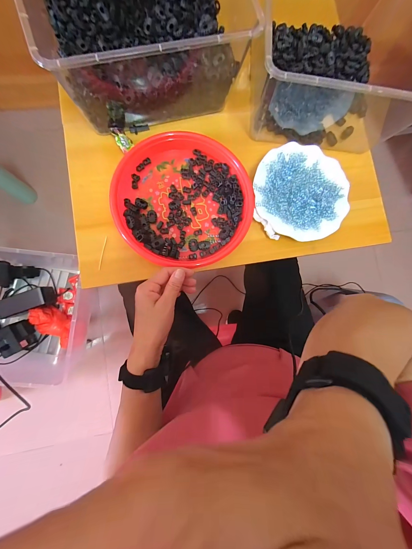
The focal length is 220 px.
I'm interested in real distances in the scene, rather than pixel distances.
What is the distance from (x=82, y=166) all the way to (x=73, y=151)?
3.0 centimetres

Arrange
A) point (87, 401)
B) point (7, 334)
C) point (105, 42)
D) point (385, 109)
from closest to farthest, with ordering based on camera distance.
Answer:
point (105, 42), point (7, 334), point (87, 401), point (385, 109)

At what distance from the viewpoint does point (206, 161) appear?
0.411 meters

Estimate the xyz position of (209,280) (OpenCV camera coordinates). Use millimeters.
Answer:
(16, 27, 945)

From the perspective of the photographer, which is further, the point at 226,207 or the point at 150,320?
the point at 226,207

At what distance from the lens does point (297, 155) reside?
0.417 m

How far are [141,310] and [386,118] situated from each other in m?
1.382

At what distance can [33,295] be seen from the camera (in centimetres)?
64.5

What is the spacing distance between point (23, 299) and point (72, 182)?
0.444 meters

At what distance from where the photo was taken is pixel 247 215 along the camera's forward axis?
0.393m

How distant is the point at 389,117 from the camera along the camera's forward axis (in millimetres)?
997

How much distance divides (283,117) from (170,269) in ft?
1.262

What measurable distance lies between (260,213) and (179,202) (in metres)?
0.148

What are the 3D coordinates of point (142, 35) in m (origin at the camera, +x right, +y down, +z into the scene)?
(-0.116, -0.435, 0.400)

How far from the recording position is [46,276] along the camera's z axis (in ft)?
2.118

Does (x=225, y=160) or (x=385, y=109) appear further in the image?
(x=385, y=109)

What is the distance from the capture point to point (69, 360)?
501mm

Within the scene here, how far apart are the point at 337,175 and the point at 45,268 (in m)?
0.772

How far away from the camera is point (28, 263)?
0.627 metres

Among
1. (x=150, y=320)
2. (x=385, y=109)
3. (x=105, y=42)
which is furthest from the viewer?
(x=385, y=109)

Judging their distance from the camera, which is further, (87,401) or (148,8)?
(87,401)

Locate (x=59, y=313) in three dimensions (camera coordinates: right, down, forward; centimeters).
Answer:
(-39.8, 10.6, 59.8)

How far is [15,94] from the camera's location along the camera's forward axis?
0.898 m
